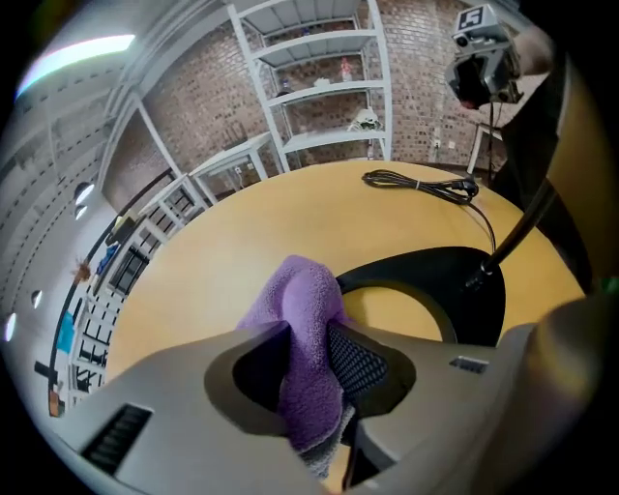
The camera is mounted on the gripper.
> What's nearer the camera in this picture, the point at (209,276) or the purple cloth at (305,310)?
The purple cloth at (305,310).
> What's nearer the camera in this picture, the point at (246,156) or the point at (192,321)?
The point at (192,321).
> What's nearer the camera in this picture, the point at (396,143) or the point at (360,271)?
The point at (360,271).
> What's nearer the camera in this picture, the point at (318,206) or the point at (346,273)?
The point at (346,273).
